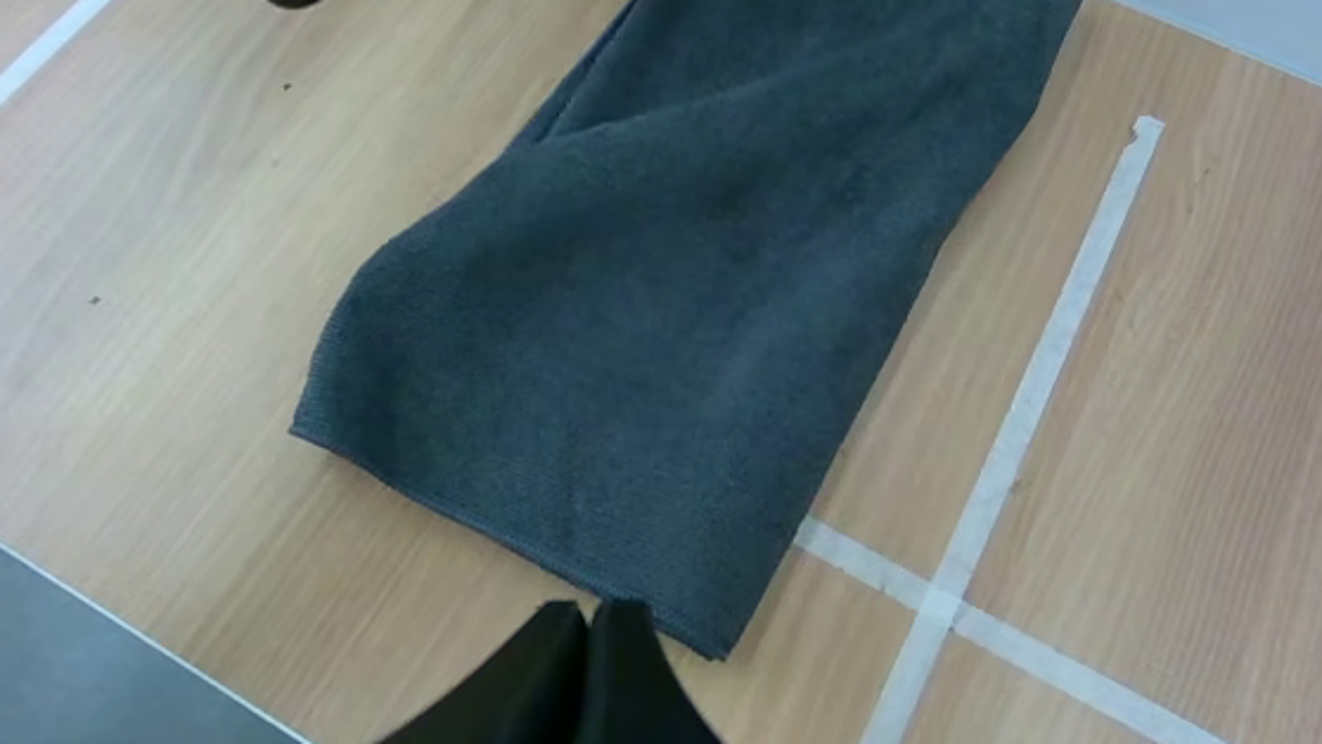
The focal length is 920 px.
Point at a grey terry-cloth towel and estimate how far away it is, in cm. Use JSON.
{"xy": [614, 358], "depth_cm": 34.0}
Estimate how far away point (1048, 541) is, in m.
0.334
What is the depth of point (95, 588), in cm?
31.9
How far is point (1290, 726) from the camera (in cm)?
31.2
